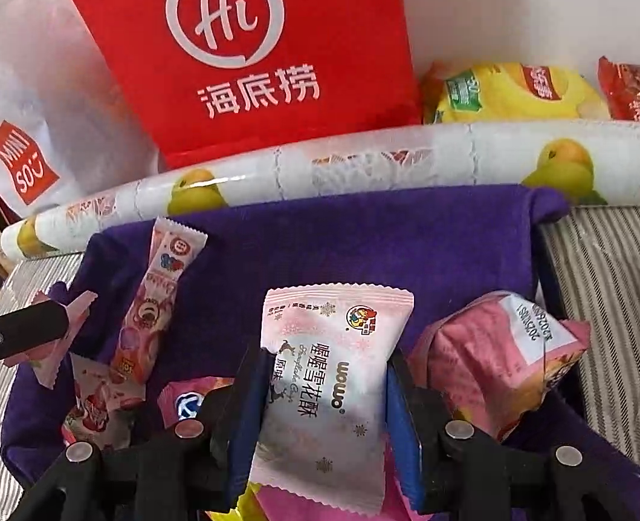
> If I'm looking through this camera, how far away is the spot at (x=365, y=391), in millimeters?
About 109 mm.
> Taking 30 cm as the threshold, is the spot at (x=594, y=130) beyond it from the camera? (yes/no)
No.
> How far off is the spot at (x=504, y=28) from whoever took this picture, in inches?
About 10.2 in.
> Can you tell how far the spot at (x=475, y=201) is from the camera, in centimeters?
About 19.9 cm.
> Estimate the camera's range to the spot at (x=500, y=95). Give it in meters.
About 0.240 m.
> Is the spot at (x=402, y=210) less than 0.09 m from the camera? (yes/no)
No.
